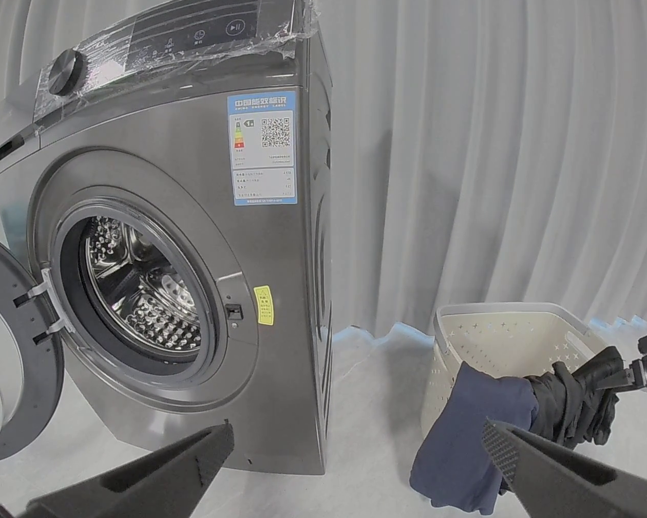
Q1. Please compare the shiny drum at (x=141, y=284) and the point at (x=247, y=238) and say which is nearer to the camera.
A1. the point at (x=247, y=238)

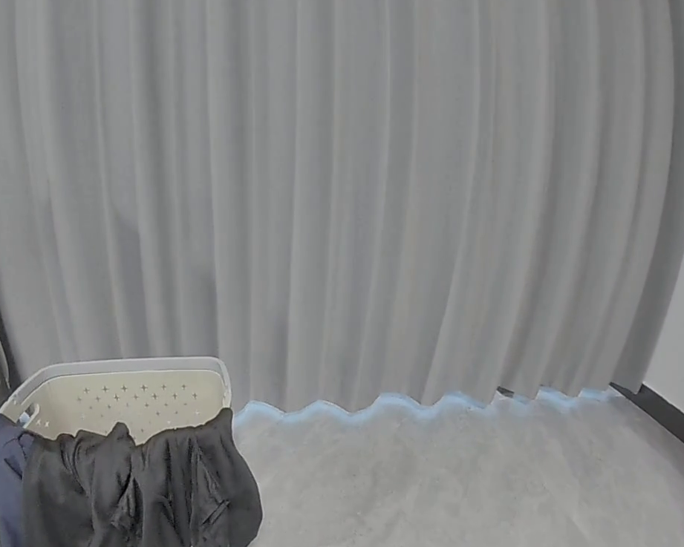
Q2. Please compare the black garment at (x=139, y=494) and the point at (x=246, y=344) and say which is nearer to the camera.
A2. the black garment at (x=139, y=494)

